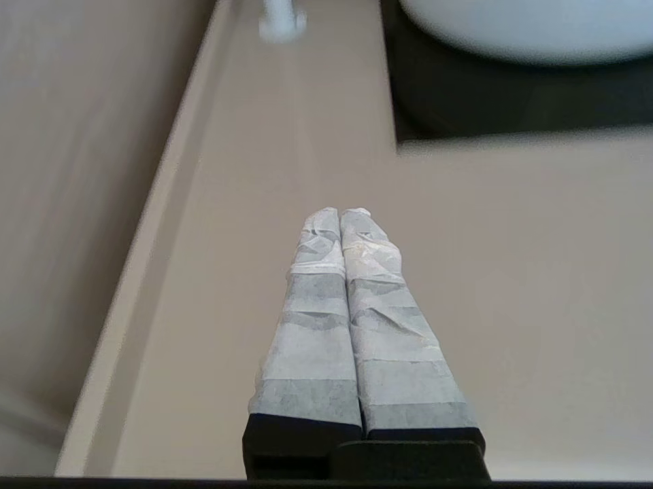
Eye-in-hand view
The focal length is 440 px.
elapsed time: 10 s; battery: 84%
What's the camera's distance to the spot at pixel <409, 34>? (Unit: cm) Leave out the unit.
46.8

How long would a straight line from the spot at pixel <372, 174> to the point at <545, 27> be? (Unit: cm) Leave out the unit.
19.2

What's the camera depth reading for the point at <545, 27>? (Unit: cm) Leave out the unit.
37.7

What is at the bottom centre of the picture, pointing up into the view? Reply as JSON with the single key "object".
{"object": "two-fingered gripper"}

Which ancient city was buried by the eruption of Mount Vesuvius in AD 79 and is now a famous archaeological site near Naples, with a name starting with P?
Pompeii

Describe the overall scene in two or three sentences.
A gripper with two fingers wrapped in pale tape reaches over a plain beige surface with a raised edge along the left. At the upper right, a rounded white object sits over a dark, square-cornered area. A small white fitting stands near the top left, beside a plain wall-like area.

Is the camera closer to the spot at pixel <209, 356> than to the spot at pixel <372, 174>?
yes

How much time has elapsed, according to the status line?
10 s

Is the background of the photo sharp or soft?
The background looks soft and slightly blurry.

